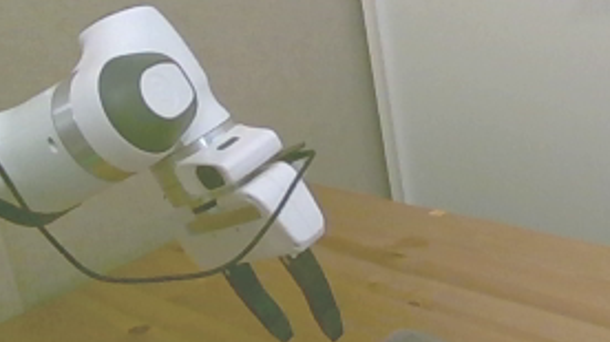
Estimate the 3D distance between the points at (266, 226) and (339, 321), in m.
0.122
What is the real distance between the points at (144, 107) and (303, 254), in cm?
20.5
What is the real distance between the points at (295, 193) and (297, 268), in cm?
7.5
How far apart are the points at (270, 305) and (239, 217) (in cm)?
12.6
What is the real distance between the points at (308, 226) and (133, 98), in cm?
18.5
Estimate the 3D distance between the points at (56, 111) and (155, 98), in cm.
7.6
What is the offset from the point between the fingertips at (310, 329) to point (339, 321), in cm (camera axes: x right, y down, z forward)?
3.1, -1.7, -3.2
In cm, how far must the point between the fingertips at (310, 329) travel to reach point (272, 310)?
4.9
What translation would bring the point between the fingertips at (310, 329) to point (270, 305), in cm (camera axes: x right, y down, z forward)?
-4.3, -1.8, 2.4
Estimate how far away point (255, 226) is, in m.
0.783
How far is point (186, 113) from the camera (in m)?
0.723
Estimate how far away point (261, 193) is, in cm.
74.6
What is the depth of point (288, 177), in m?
0.765
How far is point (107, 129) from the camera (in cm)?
67.6
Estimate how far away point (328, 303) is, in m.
0.810
